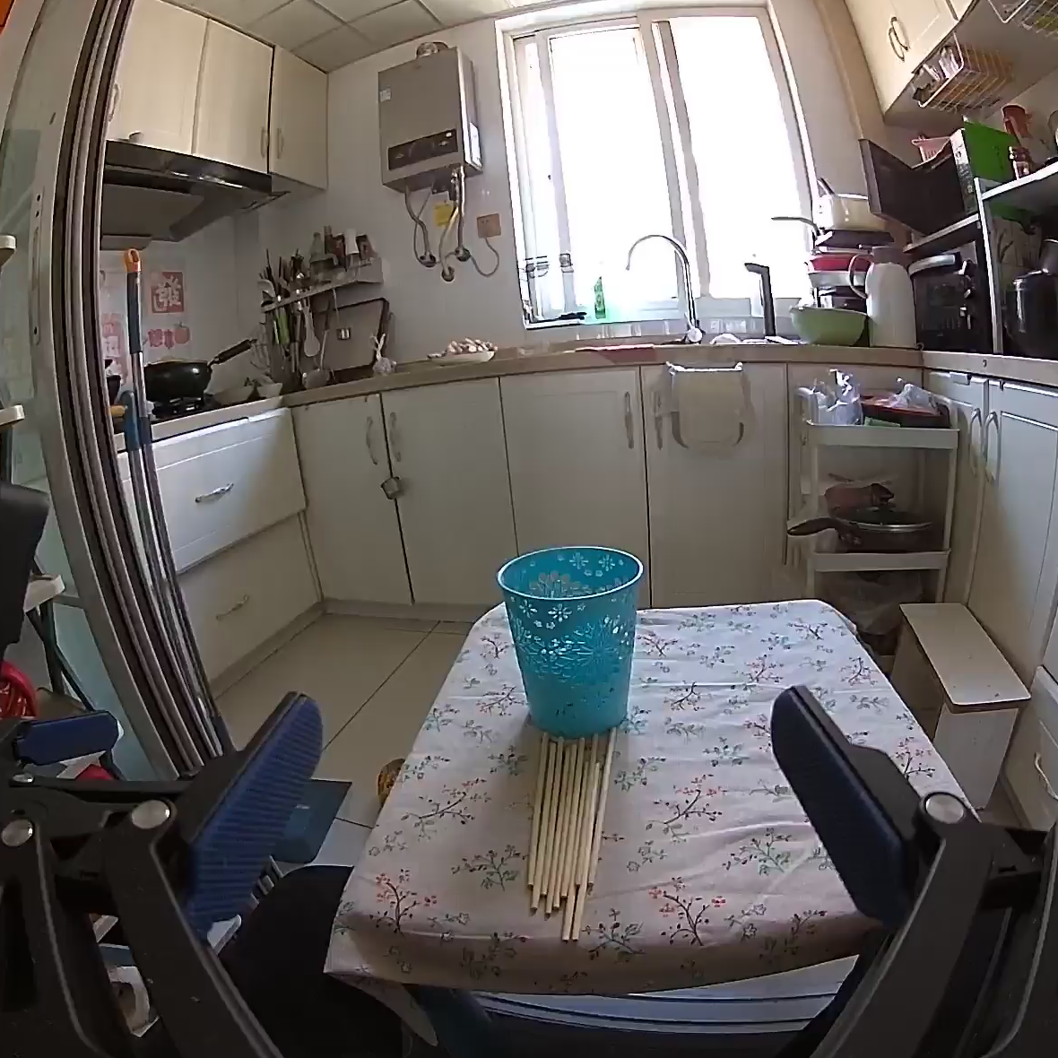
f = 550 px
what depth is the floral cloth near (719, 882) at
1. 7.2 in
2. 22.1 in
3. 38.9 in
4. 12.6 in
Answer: 4. 12.6 in
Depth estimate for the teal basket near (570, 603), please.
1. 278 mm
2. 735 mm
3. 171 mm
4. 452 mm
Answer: 4. 452 mm
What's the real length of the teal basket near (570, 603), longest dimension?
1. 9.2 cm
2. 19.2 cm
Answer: 2. 19.2 cm
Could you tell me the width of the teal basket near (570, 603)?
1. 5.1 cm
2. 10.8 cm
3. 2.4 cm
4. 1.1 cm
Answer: 2. 10.8 cm
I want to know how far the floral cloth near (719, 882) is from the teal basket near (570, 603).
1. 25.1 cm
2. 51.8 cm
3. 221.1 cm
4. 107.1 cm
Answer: 1. 25.1 cm
